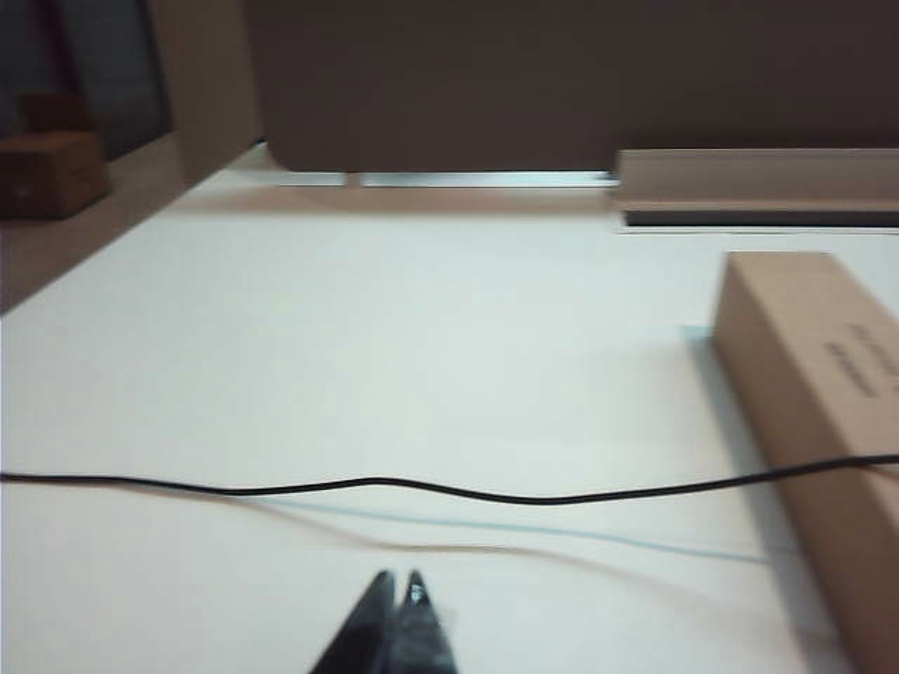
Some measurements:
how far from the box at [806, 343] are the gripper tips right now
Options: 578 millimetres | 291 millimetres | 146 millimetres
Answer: 291 millimetres
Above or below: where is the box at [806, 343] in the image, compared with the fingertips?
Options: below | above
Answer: above
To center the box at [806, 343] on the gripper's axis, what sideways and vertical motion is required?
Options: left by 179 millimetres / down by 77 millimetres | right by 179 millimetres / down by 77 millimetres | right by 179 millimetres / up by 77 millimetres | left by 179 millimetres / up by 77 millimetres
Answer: right by 179 millimetres / down by 77 millimetres
